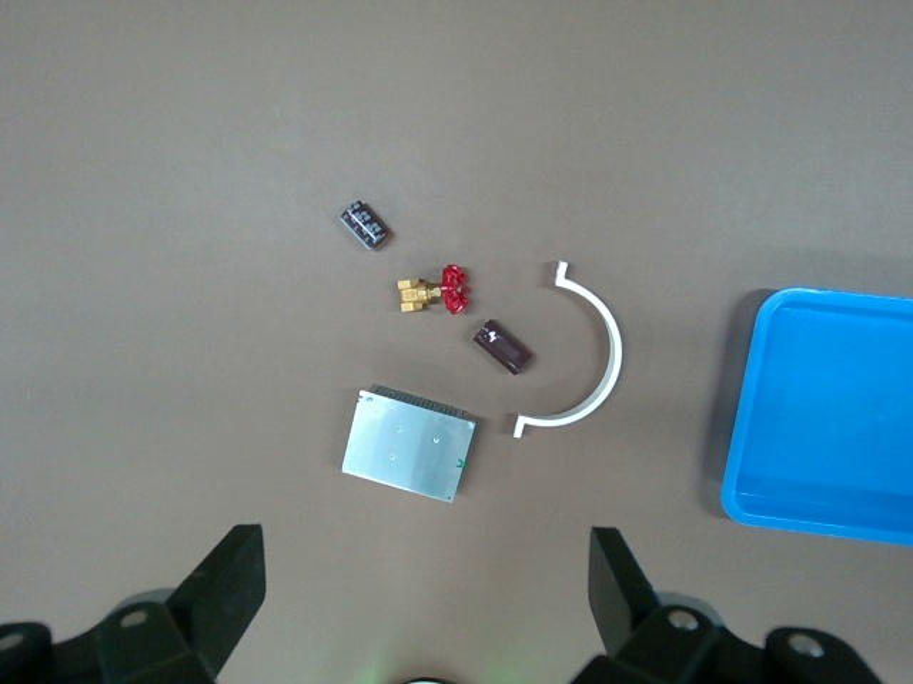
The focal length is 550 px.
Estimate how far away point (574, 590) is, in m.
0.664
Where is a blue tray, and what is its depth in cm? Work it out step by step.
Pixel: (819, 463)
Endpoints: (815, 532), (842, 293)
Size in pixels = √((842 - 815)² + (532 - 293)²) = 241 px
Real size ≈ 26.2 cm
Distance = focal length × real size / size in pixels = 550 × 26.2 / 241 = 59.8 cm
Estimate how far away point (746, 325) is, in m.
0.596
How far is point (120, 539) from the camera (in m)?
0.692
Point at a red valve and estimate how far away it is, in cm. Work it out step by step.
Pixel: (454, 291)
Endpoints: (455, 265), (455, 314)
Size in pixels = 314 - 265 = 49 px
Real size ≈ 5.0 cm
Distance = focal length × real size / size in pixels = 550 × 5.0 / 49 = 56.1 cm
